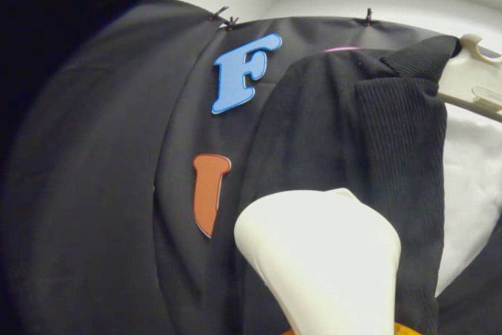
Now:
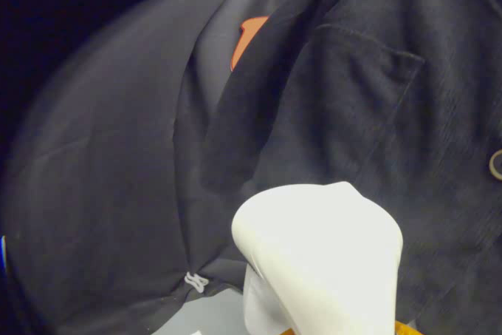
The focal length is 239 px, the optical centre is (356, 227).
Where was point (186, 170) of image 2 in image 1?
[172, 308]
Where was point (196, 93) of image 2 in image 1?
[166, 237]
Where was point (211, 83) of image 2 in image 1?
[177, 229]
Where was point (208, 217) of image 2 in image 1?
out of view
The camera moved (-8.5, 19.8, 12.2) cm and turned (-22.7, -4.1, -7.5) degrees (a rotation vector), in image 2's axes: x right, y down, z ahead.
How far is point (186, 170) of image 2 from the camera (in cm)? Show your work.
In image 1: (172, 308)
Lens distortion: too large to triangulate
Depth by eye: about 62.1 cm
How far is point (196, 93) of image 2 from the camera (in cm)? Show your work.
In image 1: (166, 237)
Lens distortion: too large to triangulate
Depth by eye: about 50.2 cm
